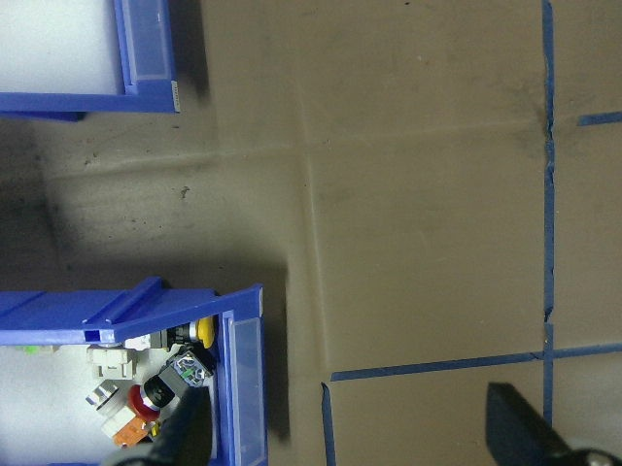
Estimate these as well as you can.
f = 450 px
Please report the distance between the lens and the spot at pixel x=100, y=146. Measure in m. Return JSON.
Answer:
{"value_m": 0.428}
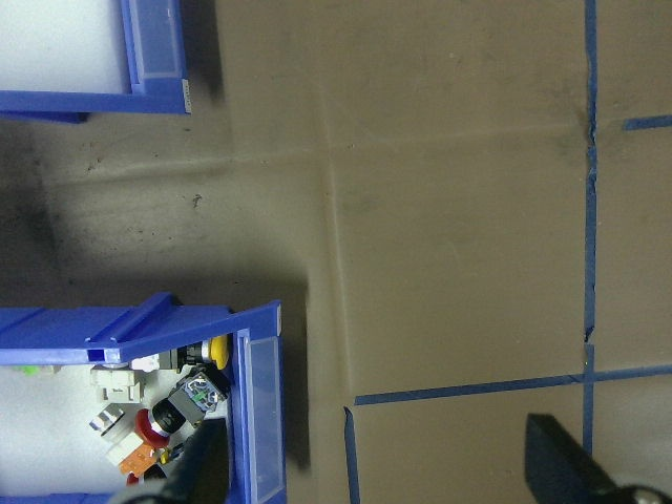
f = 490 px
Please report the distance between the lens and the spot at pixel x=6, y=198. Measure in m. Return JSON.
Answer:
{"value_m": 0.431}
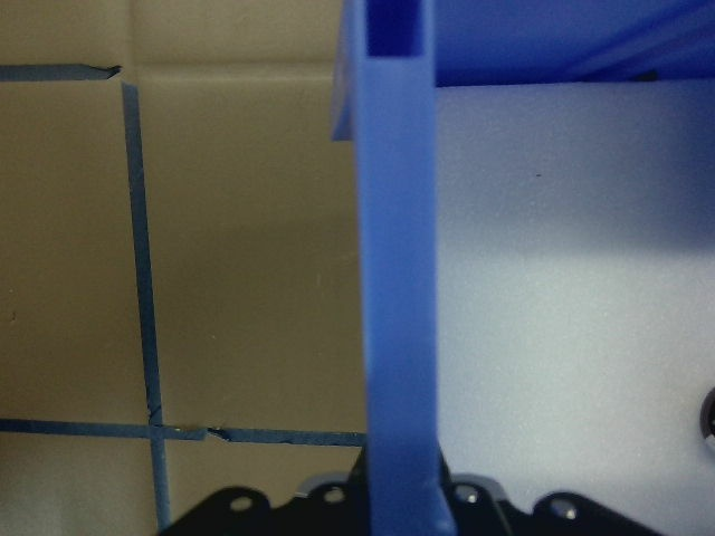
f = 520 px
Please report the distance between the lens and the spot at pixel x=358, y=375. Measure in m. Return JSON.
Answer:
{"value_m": 0.344}
